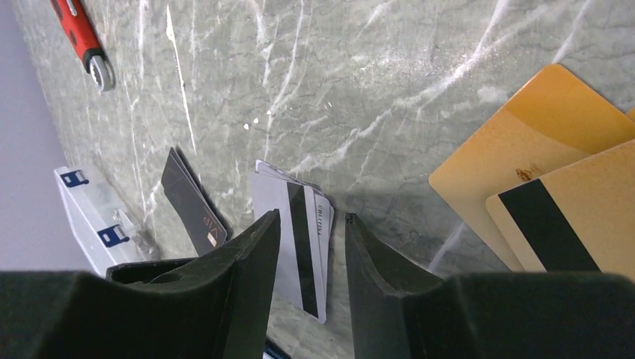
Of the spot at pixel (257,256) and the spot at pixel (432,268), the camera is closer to the spot at pixel (257,256).
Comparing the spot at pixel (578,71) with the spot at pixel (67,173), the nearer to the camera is the spot at pixel (578,71).
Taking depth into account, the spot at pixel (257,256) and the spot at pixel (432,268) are 0.08 metres apart.
